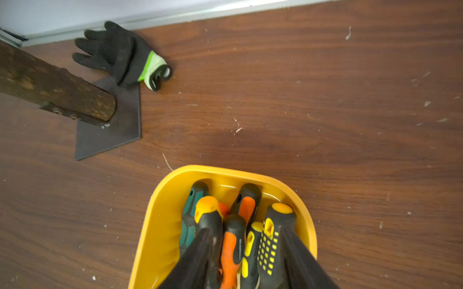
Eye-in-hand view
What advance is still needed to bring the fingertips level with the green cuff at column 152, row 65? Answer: Approx. 9.6 inches.
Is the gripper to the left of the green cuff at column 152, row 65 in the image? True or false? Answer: False.
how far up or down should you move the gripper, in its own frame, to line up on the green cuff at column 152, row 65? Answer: 3.1 inches up.
